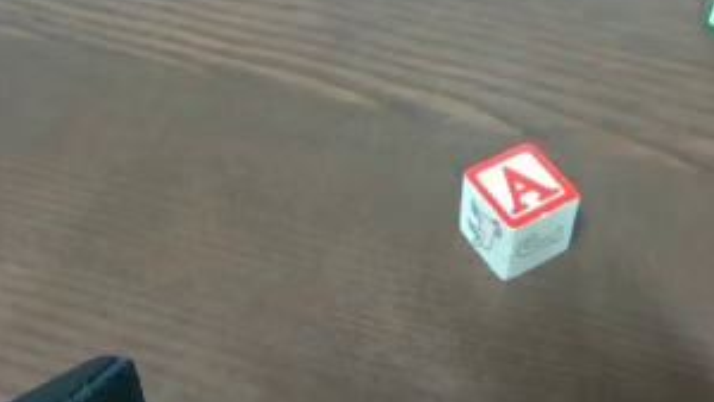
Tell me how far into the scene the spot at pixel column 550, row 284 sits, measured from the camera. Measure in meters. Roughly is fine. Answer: 0.27 meters.
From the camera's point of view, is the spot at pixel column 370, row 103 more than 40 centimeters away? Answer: no
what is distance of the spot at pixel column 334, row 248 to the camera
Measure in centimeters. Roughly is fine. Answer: About 29 centimeters from the camera.
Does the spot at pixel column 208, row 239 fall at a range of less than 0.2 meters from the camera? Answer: no
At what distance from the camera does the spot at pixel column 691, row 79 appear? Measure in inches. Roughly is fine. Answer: 13 inches.
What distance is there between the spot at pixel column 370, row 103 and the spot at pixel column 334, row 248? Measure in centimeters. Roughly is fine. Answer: My estimate is 8 centimeters.
